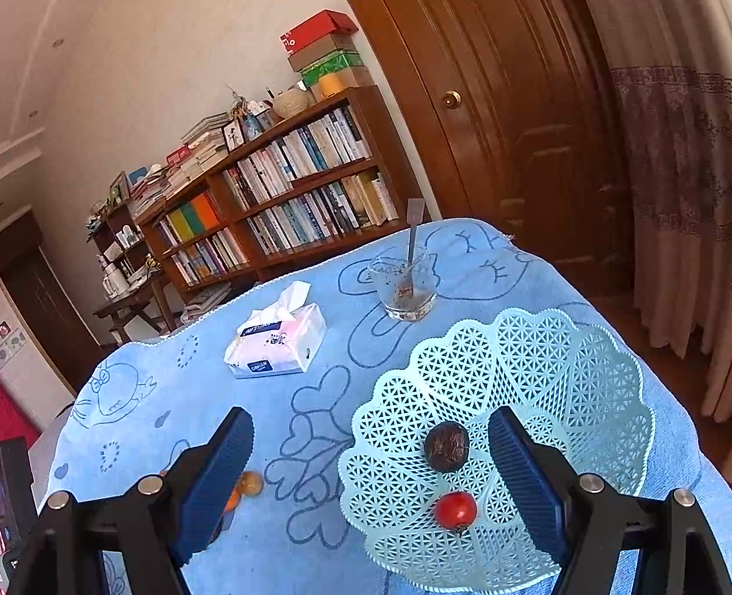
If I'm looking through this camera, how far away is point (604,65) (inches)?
32.4
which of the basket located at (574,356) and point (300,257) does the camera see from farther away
point (300,257)
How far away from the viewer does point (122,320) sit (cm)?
264.8
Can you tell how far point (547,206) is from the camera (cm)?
122.6
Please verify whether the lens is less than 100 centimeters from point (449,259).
Yes
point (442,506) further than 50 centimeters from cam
No
